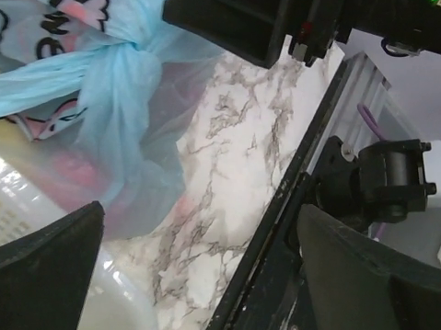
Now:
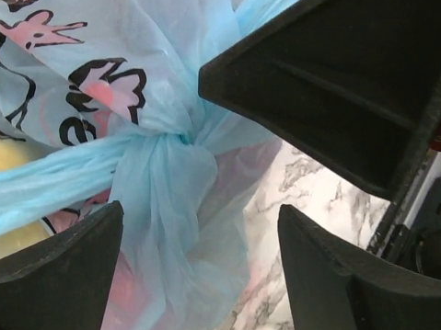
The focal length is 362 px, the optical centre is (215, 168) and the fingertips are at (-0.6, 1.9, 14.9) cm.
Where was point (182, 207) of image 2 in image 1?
[138, 96]
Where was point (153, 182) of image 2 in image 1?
[115, 78]
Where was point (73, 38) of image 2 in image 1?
out of view
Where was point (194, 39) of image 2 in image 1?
out of view
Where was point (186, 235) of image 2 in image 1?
[139, 121]
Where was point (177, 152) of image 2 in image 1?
[134, 55]
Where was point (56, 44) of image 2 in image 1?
out of view
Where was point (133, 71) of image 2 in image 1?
out of view
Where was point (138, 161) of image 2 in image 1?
[103, 64]
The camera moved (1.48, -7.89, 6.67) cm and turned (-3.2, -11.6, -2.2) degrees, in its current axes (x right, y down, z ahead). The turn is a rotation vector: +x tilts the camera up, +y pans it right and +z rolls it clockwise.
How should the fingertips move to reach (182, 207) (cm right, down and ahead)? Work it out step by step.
Match in image 1: (138, 96)
Lens distortion: small
Corrected for the turn = (138, 96) rotated by (3.2, 11.6, 2.2) degrees = (215, 75)
Disparity in y = 75 - 207 = -132 px
Pixels from centre = 75 - 168 = -93 px
Depth = (focal length * move down - pixels from centre * move ahead) / disparity = (362 * (-7.89) - (-93) * 6.67) / (-132) = (-2856.18 - (-620.31)) / (-132) = -2235.87 / (-132) = 16.9 cm
Right of the camera = (x - centre x) * depth / focal length = (182 - 215) * 16.9 / 362 = -1.5 cm
Down from the camera = (y - centre y) * depth / focal length = (207 - 168) * 16.9 / 362 = 1.8 cm
Offset = (right, down, depth) - fingertips = (-1.5, 1.8, 16.9) - (-0.6, 1.9, 14.9) = (-0.9, -0.1, 2.0) cm
Would the fingertips close on that exact spot? maybe
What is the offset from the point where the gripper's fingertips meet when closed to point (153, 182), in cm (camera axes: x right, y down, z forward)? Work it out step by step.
Match in image 1: (115, 78)
Lens distortion: small
Corrected for the turn = (115, 78) rotated by (3.2, 11.6, 2.2) degrees = (194, 57)
Disparity in y = 57 - 182 = -125 px
Pixels from centre = 57 - 168 = -111 px
Depth = (focal length * move down - pixels from centre * move ahead) / disparity = (362 * (-7.89) - (-111) * 6.67) / (-125) = (-2856.18 - (-740.37)) / (-125) = -2115.81 / (-125) = 16.9 cm
Right of the camera = (x - centre x) * depth / focal length = (153 - 215) * 16.9 / 362 = -2.9 cm
Down from the camera = (y - centre y) * depth / focal length = (182 - 168) * 16.9 / 362 = 0.7 cm
Offset = (right, down, depth) - fingertips = (-2.9, 0.7, 16.9) - (-0.6, 1.9, 14.9) = (-2.3, -1.2, 2.0) cm
Would the fingertips close on that exact spot? no
